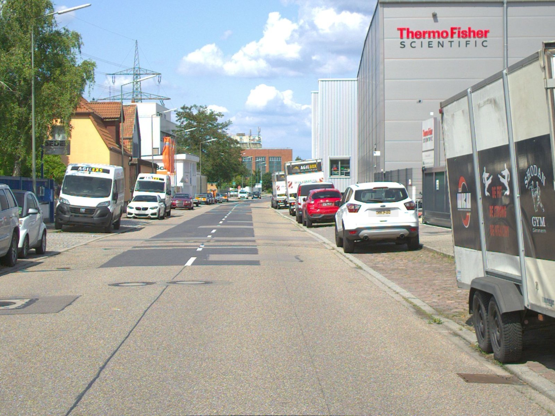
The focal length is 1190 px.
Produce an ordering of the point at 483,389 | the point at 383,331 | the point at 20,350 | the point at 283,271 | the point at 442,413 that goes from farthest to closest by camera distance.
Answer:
the point at 283,271, the point at 383,331, the point at 20,350, the point at 483,389, the point at 442,413

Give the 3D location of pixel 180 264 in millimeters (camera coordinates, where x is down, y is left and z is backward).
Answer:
(1159, 2001, -24451)

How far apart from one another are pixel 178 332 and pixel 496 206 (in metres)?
3.67

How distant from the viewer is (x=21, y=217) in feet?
79.2

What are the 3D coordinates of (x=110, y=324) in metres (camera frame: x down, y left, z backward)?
(1.34, 1.94, -13.74)

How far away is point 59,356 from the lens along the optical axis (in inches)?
439

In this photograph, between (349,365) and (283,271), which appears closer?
(349,365)

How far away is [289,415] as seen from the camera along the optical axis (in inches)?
329

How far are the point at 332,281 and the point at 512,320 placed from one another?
10118 millimetres

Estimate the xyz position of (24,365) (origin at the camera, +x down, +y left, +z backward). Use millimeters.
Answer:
(1411, 2281, -10667)

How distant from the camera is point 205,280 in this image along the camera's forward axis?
65.5 feet

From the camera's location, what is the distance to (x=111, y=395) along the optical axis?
9.00 m

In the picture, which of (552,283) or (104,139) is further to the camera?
(104,139)

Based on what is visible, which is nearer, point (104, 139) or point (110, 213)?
point (110, 213)

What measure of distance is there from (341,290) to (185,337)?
652 cm

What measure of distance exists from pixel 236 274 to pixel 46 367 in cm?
1076

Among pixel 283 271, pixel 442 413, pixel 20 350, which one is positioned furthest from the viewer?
pixel 283 271

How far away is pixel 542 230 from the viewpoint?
9.86m

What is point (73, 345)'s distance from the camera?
39.2 ft

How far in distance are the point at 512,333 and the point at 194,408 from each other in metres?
3.44

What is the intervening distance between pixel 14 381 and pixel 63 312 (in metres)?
5.35

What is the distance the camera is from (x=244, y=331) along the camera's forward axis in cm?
1303

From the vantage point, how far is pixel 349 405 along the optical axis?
8.76 metres
